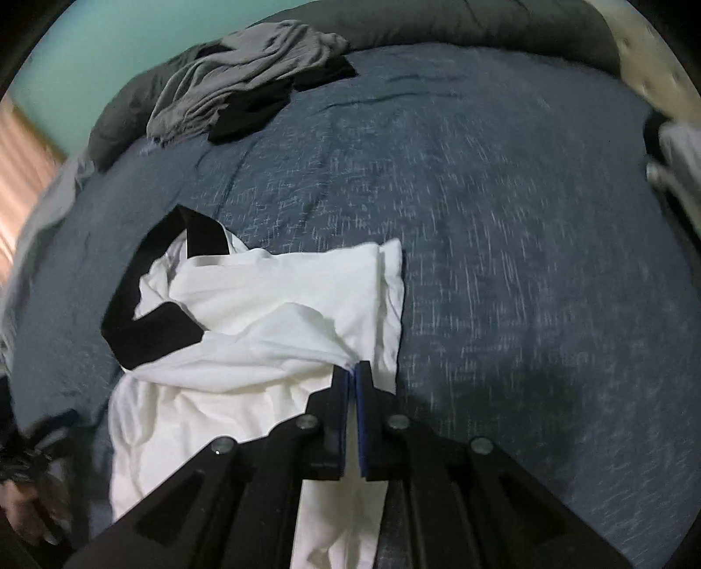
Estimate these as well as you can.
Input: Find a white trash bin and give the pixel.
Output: Not visible.
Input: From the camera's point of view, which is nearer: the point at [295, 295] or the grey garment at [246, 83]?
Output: point at [295, 295]
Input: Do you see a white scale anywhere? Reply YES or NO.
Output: NO.
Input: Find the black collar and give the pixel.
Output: [149, 320]
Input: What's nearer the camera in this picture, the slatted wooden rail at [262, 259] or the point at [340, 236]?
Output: No slatted wooden rail in view.
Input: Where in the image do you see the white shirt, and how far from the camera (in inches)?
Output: [272, 315], 5.7 in
